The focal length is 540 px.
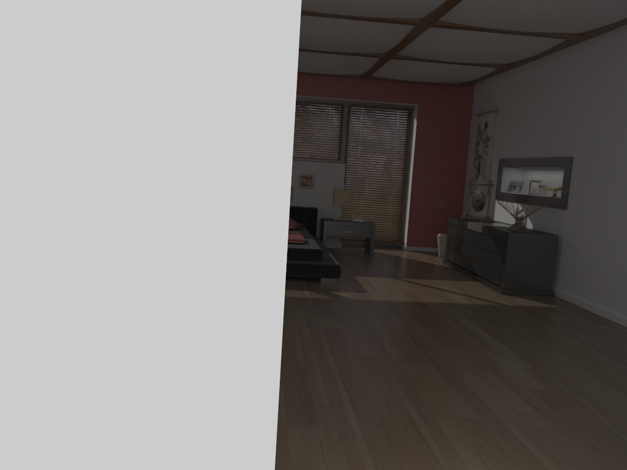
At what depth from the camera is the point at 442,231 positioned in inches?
295

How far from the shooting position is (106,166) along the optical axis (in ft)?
4.12

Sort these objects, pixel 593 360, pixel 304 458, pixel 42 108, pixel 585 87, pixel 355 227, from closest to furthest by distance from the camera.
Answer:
pixel 42 108
pixel 304 458
pixel 593 360
pixel 585 87
pixel 355 227

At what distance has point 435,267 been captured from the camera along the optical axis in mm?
6656

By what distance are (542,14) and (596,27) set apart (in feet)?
2.42

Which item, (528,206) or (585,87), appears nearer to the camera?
(585,87)

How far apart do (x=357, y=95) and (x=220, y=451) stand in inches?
267

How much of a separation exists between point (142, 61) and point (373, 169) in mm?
6848

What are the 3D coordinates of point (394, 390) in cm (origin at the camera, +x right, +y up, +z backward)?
(41, -79, -278)

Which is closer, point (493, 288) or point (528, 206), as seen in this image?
point (493, 288)

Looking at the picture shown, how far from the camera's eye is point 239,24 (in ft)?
4.08

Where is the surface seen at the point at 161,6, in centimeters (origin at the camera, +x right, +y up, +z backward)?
(-34, 52, -122)

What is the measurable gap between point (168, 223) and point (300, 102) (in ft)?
22.0

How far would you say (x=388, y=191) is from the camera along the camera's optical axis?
8.00 meters

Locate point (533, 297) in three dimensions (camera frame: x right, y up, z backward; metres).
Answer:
(2.13, -0.60, -5.26)

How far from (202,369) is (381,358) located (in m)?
2.07

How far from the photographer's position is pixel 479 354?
11.2 feet

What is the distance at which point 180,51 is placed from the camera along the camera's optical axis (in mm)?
1239

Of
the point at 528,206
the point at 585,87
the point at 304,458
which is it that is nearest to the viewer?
the point at 304,458

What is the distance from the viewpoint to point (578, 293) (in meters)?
5.01

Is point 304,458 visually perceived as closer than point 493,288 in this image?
Yes

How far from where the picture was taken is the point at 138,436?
1.34 metres

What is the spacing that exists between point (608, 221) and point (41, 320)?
4626 mm
